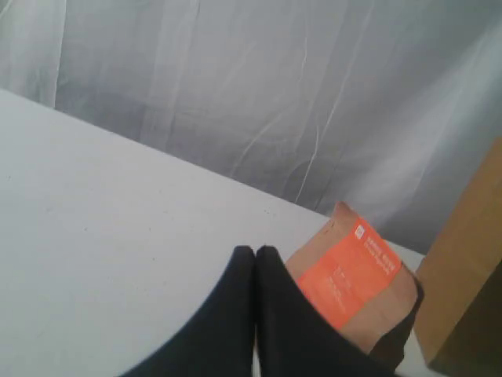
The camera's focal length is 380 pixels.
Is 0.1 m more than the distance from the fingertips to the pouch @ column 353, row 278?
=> no
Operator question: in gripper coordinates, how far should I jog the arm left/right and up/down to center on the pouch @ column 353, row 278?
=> 0.085 m right, then 0.127 m down
